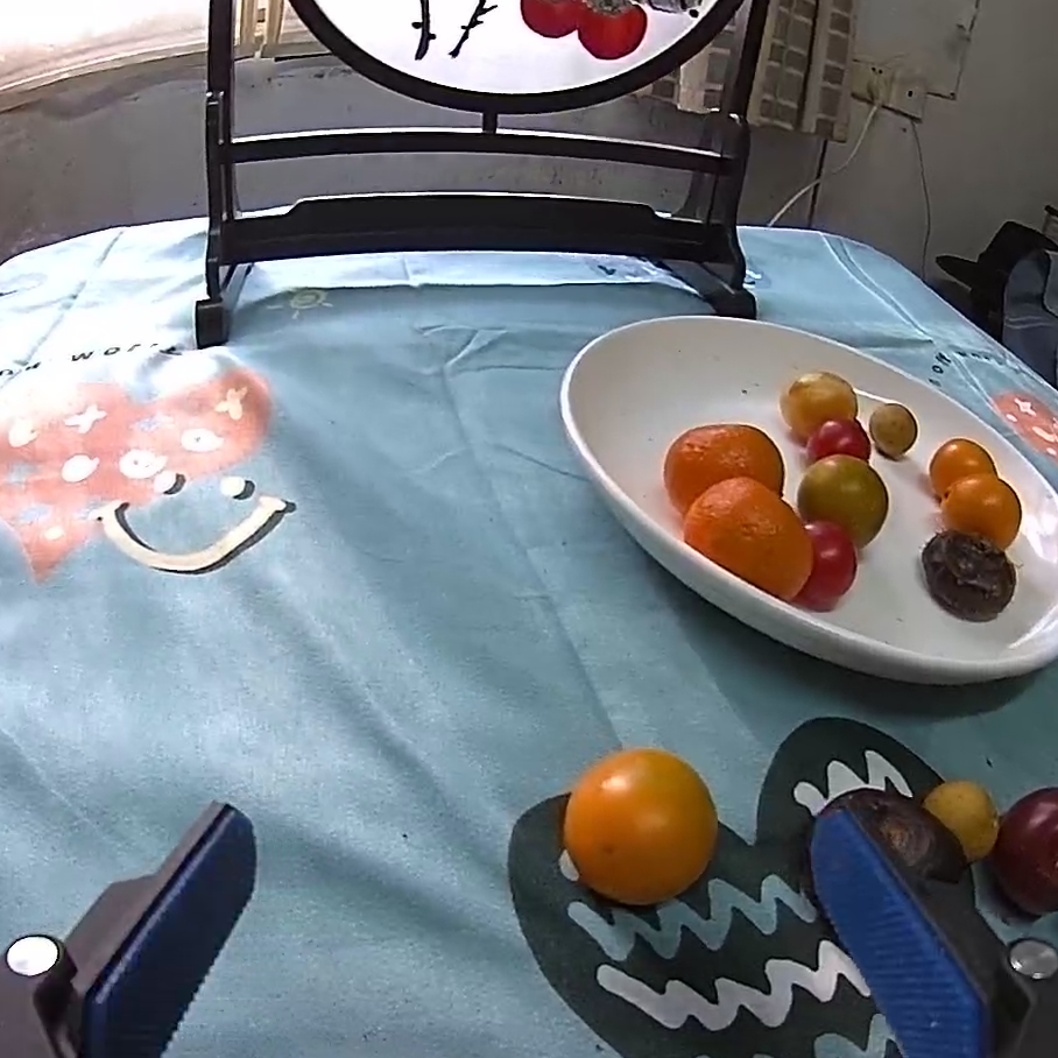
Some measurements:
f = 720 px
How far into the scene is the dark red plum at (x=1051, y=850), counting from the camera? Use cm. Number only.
15.9
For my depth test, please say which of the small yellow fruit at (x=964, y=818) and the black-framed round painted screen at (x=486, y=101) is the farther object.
black-framed round painted screen
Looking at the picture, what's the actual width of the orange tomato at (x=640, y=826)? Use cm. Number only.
3.8
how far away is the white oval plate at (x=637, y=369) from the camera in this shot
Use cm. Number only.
33.8
